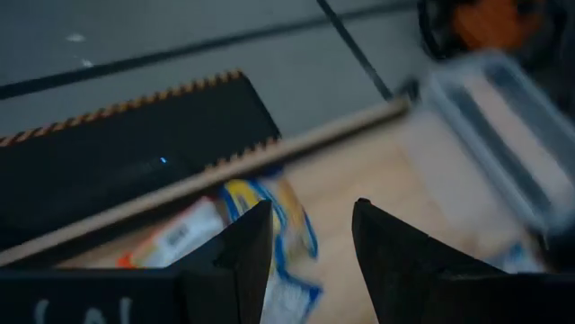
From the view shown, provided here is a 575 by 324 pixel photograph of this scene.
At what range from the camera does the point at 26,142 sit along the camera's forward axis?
103.0 cm

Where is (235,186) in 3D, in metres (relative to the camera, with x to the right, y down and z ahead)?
(-0.073, 0.030, 0.395)

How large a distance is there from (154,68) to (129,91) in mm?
175

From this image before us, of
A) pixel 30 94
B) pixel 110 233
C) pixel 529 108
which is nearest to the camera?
pixel 110 233

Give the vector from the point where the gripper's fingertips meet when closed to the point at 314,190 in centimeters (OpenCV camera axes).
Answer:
(2.9, 2.2, 36.1)

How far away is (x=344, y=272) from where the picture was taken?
42.9 cm

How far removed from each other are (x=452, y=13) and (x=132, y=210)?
246.1 centimetres

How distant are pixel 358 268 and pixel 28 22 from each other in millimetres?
1867

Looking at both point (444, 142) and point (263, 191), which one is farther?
point (444, 142)

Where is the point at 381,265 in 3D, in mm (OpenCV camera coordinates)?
(25, 28, 80)

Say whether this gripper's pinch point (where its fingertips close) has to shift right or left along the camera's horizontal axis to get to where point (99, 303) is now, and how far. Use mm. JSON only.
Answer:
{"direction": "left", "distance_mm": 33}

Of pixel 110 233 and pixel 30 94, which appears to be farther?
pixel 30 94

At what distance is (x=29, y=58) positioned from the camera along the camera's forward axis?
4.344ft

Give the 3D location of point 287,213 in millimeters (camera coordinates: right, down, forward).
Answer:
(-3, 68, 406)

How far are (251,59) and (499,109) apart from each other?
1300mm

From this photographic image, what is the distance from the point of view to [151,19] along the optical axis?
157.8 centimetres

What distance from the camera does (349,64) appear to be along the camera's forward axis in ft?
5.962

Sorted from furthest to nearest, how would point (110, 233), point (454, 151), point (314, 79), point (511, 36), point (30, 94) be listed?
point (511, 36) > point (314, 79) > point (30, 94) > point (454, 151) > point (110, 233)

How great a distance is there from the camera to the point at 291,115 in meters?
1.558

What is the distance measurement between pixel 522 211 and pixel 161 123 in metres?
1.288

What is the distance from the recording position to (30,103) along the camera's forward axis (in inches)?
49.11

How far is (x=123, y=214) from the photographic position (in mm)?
375

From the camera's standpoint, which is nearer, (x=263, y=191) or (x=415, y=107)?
(x=263, y=191)

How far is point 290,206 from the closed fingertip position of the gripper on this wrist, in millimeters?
311

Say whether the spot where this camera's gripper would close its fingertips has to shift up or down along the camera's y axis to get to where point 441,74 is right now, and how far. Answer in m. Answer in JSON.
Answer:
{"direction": "up", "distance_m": 0.154}

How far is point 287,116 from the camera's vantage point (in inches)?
61.07

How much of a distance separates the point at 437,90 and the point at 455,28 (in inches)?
83.80
